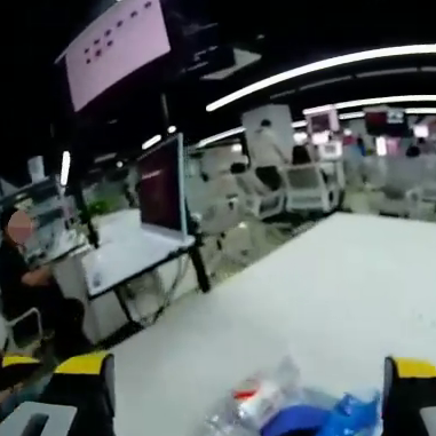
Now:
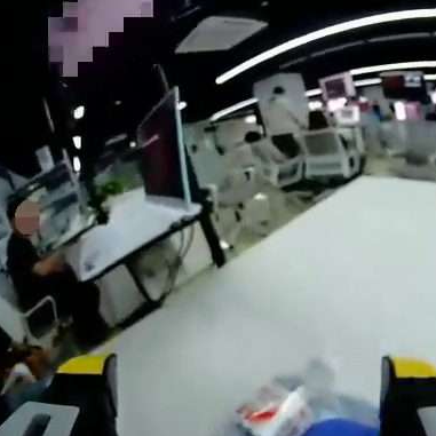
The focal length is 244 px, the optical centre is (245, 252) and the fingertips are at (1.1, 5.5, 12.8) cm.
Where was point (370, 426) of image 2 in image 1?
[329, 410]
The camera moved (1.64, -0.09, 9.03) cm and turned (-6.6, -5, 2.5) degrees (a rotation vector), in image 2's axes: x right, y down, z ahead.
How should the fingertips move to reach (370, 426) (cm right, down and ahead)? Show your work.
Match in image 1: (329, 410)
Lens distortion: too large to triangulate
Depth by eye ~ 16.3 cm
Right of the camera ~ 11.7 cm
Down from the camera ~ 16.4 cm
From the fingertips = (right, down, depth) - fingertips = (11.7, 16.4, 16.3) - (1.1, 5.5, 12.8) = (10.6, 10.9, 3.5) cm
Between the fingers? no
